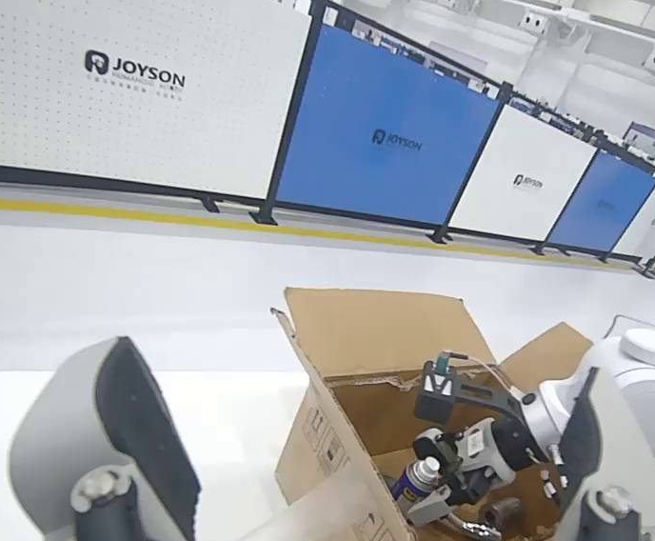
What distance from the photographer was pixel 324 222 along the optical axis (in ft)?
10.222

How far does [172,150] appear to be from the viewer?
7.881 feet

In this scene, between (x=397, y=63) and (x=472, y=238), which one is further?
(x=472, y=238)

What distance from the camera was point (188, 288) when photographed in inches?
77.11

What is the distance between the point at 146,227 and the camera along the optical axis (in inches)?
89.60

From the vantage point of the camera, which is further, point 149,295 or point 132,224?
point 132,224

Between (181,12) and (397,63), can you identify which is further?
(397,63)

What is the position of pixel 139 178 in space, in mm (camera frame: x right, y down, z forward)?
(-918, -443, 2390)

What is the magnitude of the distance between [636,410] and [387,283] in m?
2.274

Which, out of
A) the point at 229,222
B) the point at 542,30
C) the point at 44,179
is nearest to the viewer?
the point at 44,179

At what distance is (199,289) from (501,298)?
192.2 centimetres

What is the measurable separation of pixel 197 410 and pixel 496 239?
3.831 metres

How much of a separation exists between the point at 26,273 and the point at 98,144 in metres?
0.781

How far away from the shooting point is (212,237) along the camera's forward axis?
240.4 centimetres

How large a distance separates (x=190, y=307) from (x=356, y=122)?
1.525m

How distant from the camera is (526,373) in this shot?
593 millimetres

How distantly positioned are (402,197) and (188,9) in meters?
1.638

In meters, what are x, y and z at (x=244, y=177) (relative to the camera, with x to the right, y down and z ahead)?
(-0.448, -0.499, 2.641)

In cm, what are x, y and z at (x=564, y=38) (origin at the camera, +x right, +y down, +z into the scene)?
(281.7, -277.0, 563.5)

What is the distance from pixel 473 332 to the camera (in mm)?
642

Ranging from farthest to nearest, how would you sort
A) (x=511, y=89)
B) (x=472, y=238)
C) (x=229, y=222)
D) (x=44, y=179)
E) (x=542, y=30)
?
(x=542, y=30), (x=472, y=238), (x=511, y=89), (x=229, y=222), (x=44, y=179)

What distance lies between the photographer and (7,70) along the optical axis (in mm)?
1940

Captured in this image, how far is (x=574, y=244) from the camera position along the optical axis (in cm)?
435.0
